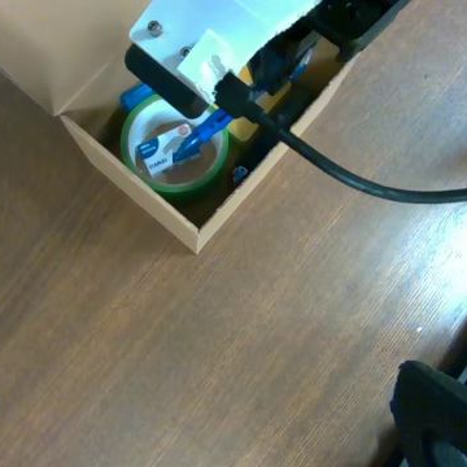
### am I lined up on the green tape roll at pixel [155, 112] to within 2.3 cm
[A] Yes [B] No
B

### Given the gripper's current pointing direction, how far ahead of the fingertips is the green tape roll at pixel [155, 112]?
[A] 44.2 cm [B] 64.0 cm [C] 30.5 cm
C

